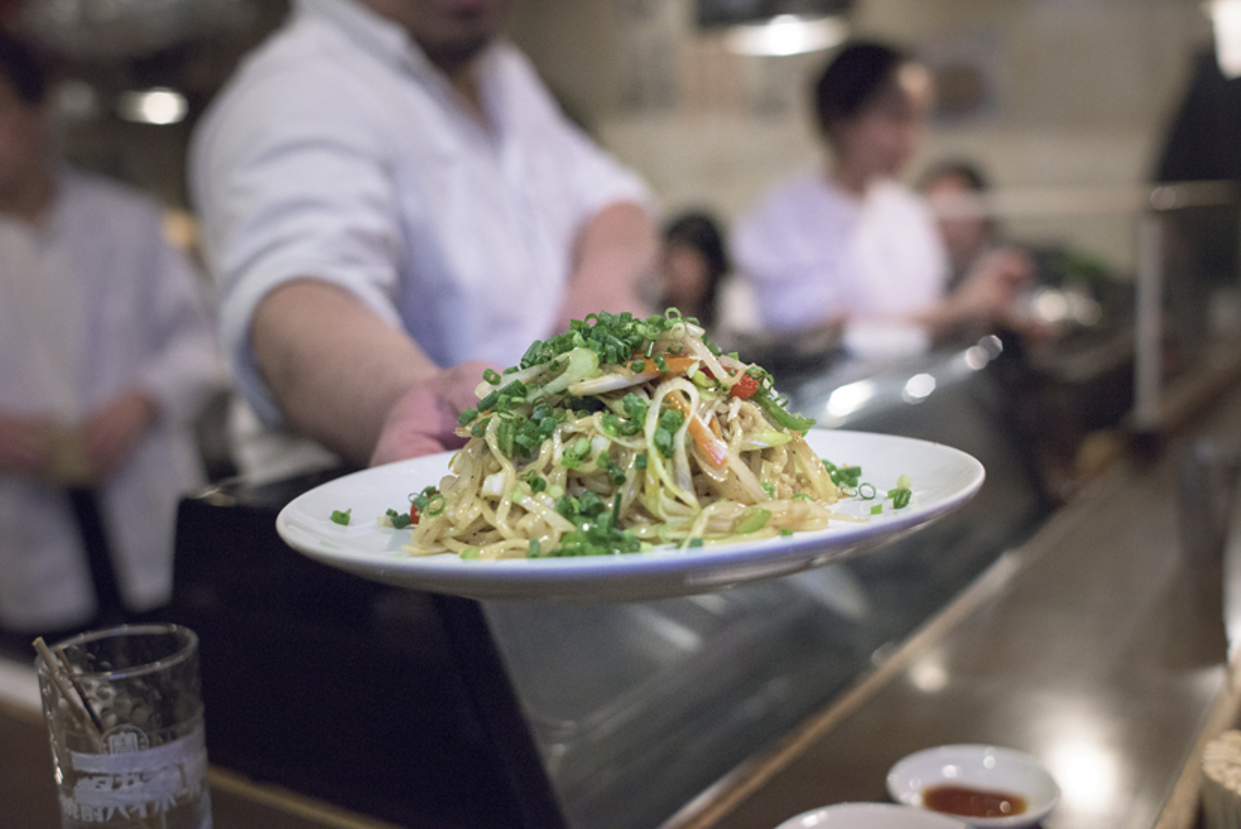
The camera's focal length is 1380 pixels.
Give me the range from the camera to the dark-haired person at <862, 222>.
Options: 2.01 metres | 1.43 metres | 2.83 metres
Answer: 2.83 metres
